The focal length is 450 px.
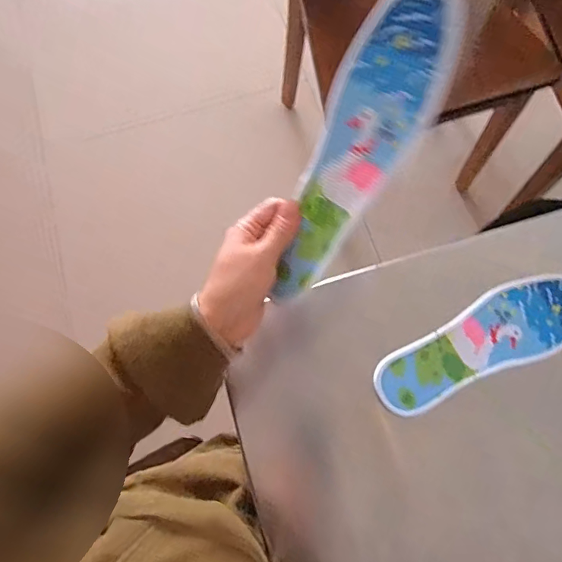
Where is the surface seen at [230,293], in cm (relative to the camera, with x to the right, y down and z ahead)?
(-3.6, 0.9, 32.2)

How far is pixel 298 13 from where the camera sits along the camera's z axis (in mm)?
928

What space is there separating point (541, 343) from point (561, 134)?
61.5 cm

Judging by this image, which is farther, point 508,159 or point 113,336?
point 508,159

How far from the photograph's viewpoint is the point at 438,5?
0.272m

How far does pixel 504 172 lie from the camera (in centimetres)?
102.0

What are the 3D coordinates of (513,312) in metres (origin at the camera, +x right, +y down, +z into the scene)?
(0.239, 0.032, 0.455)

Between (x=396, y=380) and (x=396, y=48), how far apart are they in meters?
0.293

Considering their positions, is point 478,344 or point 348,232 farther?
point 478,344

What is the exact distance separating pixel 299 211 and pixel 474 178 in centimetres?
91.8

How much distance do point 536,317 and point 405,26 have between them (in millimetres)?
319

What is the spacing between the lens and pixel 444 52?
0.893ft

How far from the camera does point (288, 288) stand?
345 mm

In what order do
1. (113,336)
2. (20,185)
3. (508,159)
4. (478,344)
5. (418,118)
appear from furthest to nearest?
1. (20,185)
2. (508,159)
3. (478,344)
4. (113,336)
5. (418,118)

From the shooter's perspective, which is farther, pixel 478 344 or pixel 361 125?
pixel 478 344

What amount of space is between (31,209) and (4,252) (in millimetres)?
181

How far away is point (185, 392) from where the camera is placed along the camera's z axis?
1.127 feet

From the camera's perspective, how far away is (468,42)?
3.297 feet

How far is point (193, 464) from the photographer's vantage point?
0.505 meters

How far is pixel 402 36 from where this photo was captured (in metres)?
0.287

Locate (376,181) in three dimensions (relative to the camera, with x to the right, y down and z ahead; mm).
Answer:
(67, -70, 309)

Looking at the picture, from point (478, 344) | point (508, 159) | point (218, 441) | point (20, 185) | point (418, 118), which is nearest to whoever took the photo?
point (418, 118)

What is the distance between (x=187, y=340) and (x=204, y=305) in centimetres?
2.7
